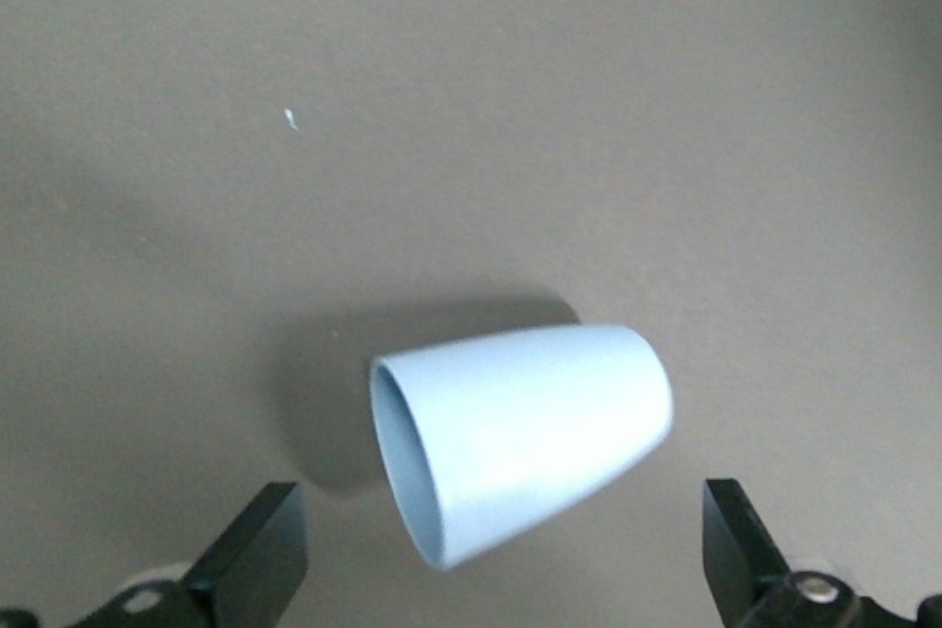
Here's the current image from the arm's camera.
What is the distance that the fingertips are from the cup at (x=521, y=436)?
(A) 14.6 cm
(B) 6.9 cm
(B) 6.9 cm
